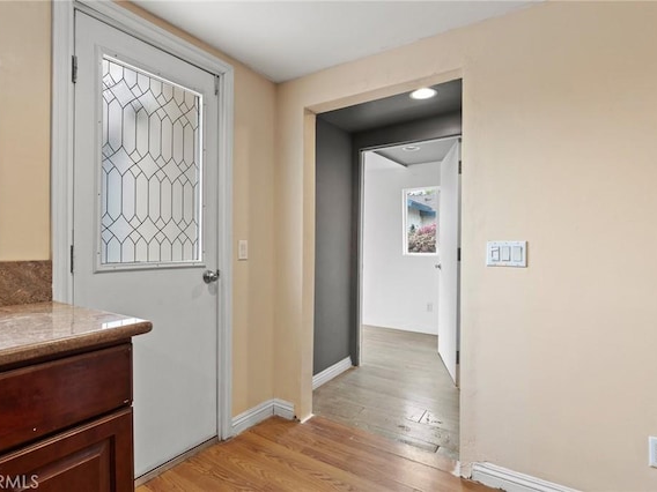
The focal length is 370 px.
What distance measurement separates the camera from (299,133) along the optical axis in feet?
7.82

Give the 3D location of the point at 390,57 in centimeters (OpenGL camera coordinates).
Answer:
(34, 104, -204)

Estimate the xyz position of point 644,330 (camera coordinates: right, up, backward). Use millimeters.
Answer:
(1238, -333, -1472)

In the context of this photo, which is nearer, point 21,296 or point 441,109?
point 21,296

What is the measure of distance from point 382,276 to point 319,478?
3542mm

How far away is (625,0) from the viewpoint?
1.49 metres

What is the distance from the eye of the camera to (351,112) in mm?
2903

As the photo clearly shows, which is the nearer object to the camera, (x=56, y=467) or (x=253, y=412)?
(x=56, y=467)

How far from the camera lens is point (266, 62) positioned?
219 centimetres

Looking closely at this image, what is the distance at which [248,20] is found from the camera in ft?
5.75

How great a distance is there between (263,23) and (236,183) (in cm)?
84

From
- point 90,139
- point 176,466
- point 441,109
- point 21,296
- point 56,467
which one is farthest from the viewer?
point 441,109

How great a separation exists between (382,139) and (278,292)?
5.69 feet

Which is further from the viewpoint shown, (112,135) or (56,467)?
(112,135)

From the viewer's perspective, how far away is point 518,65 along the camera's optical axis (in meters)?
1.71

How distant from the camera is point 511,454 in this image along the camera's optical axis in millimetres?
1721

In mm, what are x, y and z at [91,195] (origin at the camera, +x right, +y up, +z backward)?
(-996, 212, -1529)

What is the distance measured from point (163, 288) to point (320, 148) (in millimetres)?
1791

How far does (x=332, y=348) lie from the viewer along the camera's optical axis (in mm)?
3281

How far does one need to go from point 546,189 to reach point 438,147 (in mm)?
2270

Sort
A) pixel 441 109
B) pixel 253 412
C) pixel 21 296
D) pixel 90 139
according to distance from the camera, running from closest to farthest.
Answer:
pixel 21 296
pixel 90 139
pixel 253 412
pixel 441 109

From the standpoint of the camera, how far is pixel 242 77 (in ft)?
7.27

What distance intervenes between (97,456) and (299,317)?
155 centimetres
